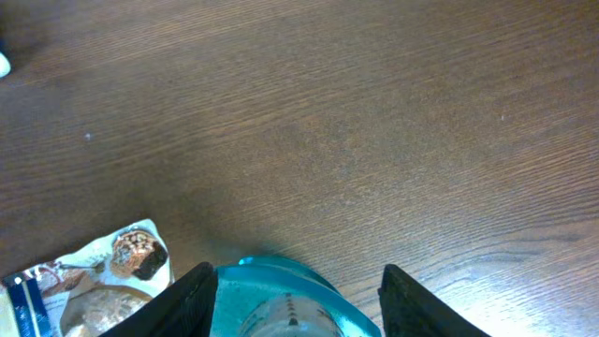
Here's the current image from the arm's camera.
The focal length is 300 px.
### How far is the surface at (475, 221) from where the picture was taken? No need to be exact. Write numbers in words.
Twenty-five centimetres.

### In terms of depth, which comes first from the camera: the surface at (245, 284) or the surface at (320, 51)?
The surface at (245, 284).

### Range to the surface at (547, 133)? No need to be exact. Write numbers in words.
Twenty-seven centimetres.

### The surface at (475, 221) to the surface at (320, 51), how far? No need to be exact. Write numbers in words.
Twenty centimetres.

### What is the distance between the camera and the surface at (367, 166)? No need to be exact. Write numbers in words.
Twenty-six centimetres.

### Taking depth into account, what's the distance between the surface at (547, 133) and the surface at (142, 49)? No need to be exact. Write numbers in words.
Thirty-seven centimetres.

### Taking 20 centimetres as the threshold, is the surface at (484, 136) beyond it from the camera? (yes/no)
Yes.

